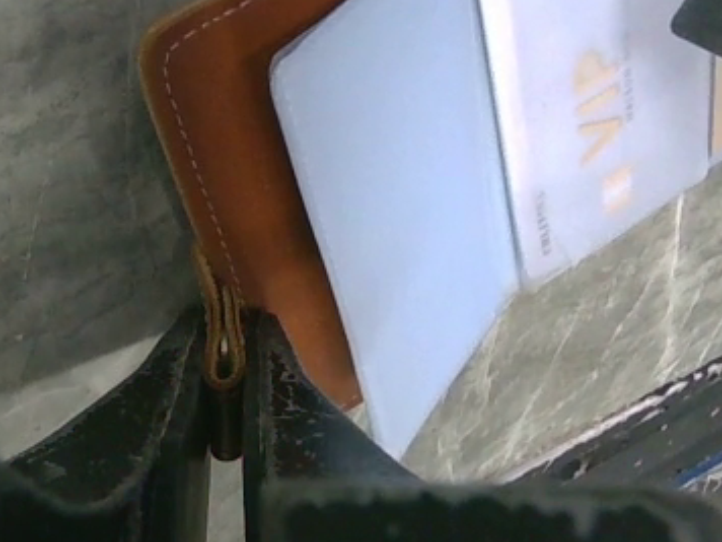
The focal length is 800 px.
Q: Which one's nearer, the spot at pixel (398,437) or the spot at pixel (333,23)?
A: spot at pixel (333,23)
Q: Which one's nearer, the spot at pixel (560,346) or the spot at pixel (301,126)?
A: spot at pixel (301,126)
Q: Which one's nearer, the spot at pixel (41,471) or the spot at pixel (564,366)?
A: spot at pixel (41,471)
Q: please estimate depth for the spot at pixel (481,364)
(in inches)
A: 8.6
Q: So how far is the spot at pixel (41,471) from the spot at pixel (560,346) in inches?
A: 7.4
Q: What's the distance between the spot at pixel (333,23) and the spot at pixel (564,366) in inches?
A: 6.1
